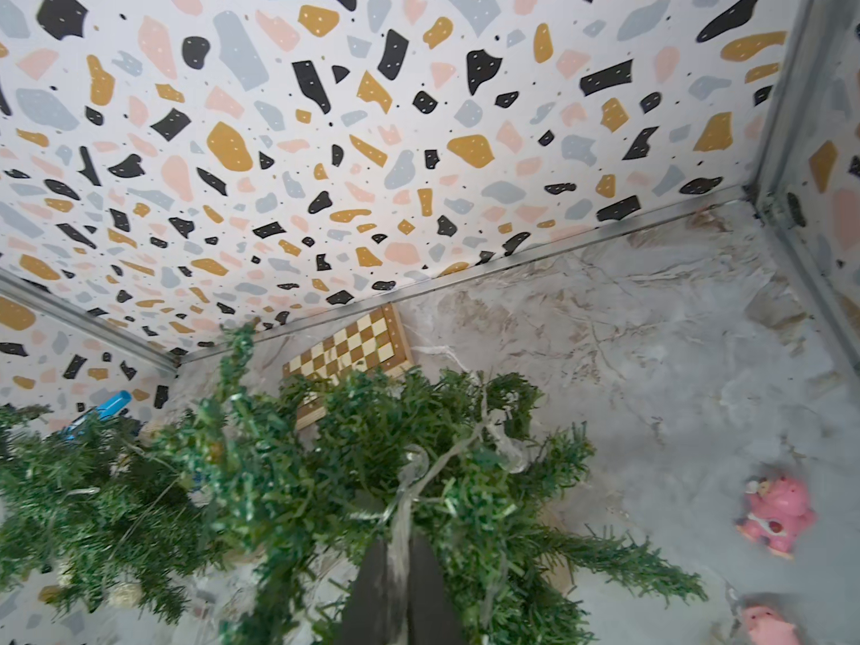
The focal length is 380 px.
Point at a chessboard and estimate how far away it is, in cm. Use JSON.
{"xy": [366, 348], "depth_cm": 64.5}
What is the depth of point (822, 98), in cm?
40.9
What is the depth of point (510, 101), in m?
0.454
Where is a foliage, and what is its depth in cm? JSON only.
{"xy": [100, 514], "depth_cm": 41.6}
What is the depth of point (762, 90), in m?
0.434
